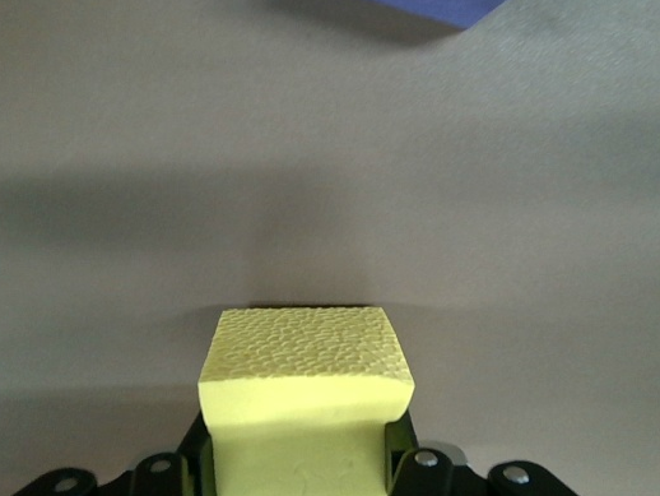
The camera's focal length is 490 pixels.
**Question:** What's the front-to-back distance from point (491, 32) to point (165, 330), relative to the camera (m)?
**Answer:** 0.029

**Question:** what depth is point (566, 133) at
Report lengths in m.
**Answer:** 0.178

**Question:** How far is point (98, 389) from me, looking through this camera (m)?
**Answer:** 0.207

**Question:** So how far away from us is point (368, 288) in this picture (m)?
**Answer:** 0.194

**Question:** Depth to point (120, 58), please. Report lengths in m.
**Answer:** 0.173

**Question:** Compute the depth of point (538, 63) in camera coordinates. Report lengths in m.
**Answer:** 0.172

